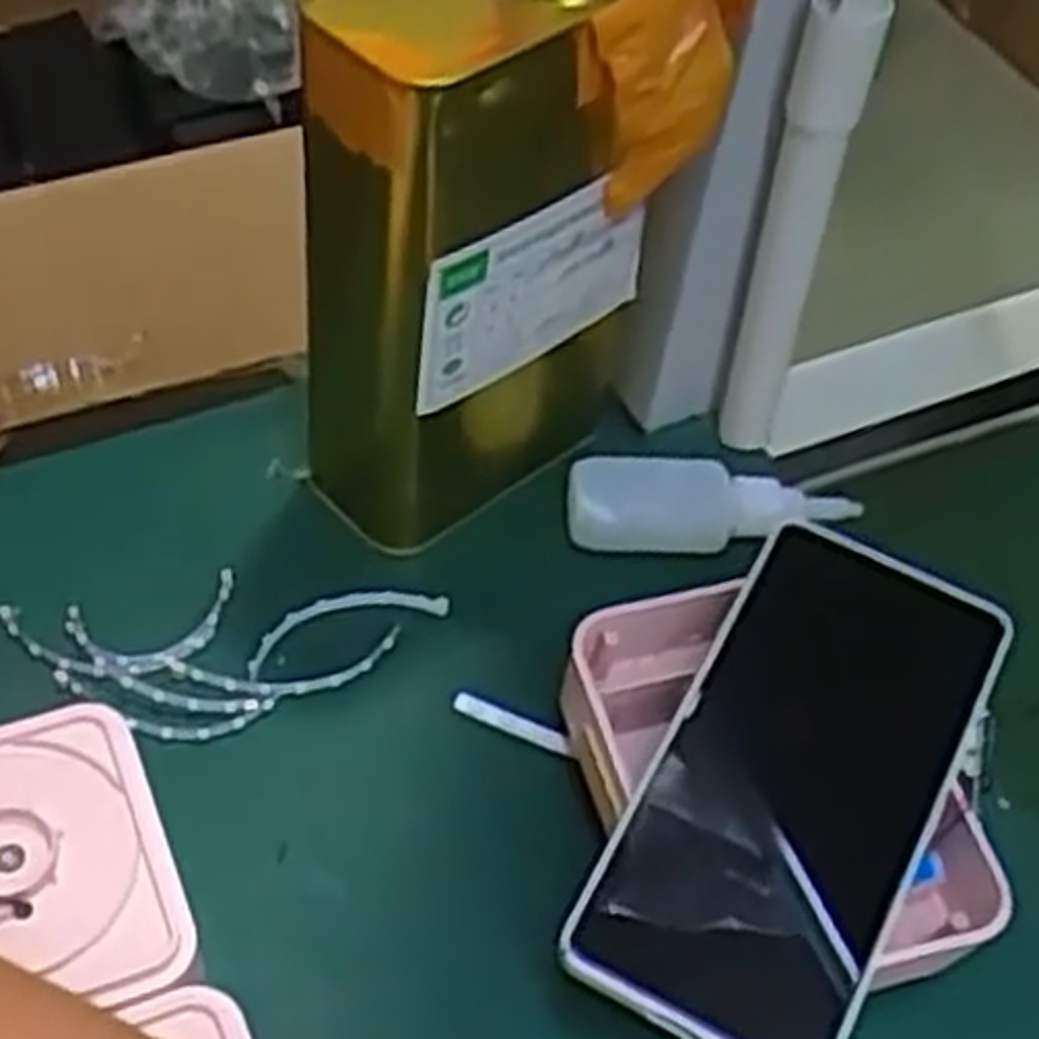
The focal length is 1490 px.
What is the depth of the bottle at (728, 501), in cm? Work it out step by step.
Edge pixels: (566, 505), (861, 507)
Actual size: about 10.9 cm
Size in pixels = sqrt((861 - 566)^2 + (507 - 505)^2) = 295 px
Depth = focal length * actual size / size in pixels = 1490 * 10.9 / 295 = 55.1 cm
